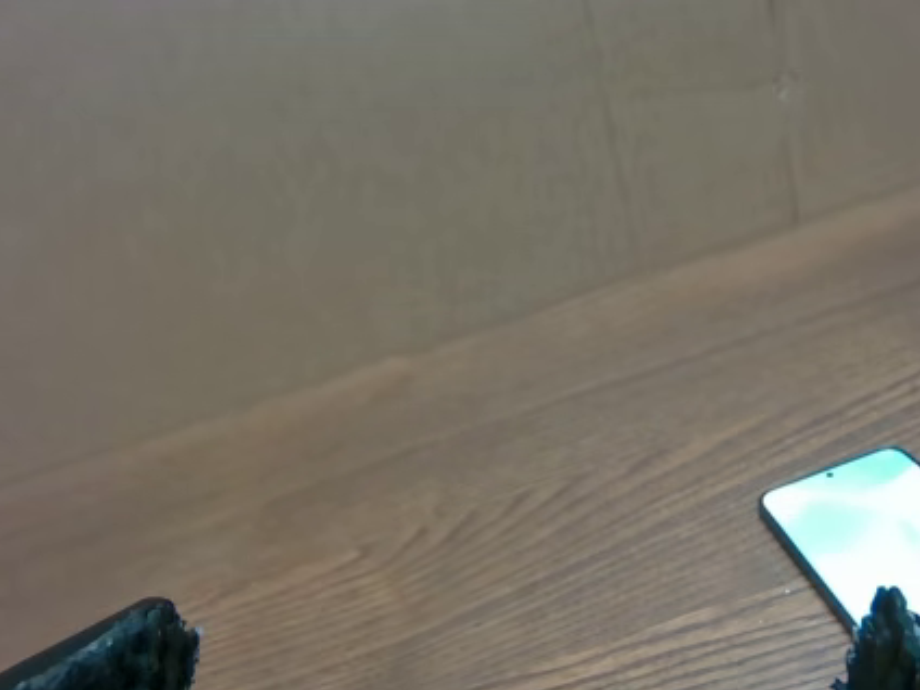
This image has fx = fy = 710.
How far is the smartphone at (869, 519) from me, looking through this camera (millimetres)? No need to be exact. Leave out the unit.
311
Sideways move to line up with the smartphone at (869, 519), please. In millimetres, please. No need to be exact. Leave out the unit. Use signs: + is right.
151
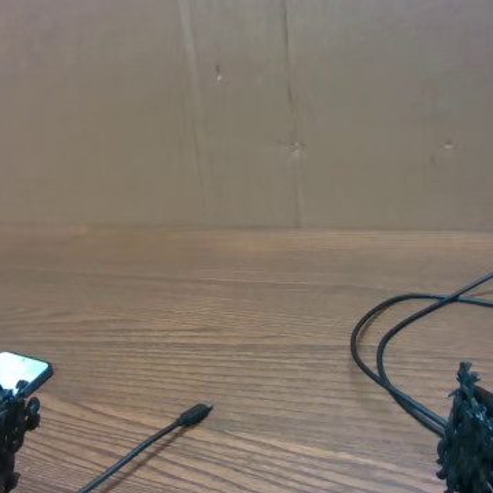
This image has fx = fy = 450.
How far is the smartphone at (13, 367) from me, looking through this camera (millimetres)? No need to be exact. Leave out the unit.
430
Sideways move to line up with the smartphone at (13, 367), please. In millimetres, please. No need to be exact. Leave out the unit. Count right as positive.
-221
